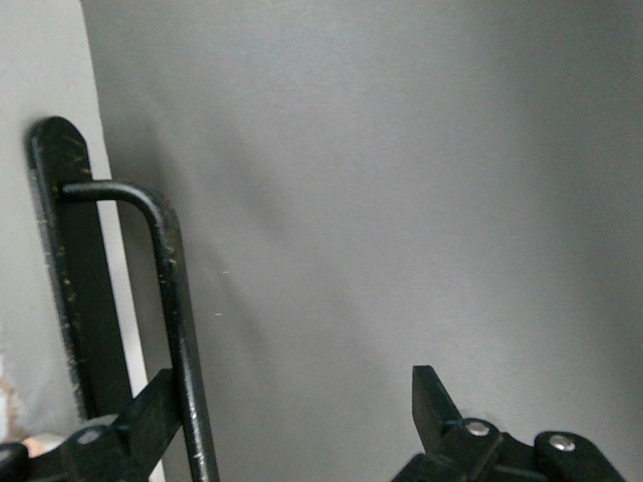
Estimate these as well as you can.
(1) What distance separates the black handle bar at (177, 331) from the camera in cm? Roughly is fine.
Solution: 15 centimetres.
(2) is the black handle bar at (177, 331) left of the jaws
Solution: Yes.
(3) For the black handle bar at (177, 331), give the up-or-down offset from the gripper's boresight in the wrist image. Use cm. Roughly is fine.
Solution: 3 centimetres up.
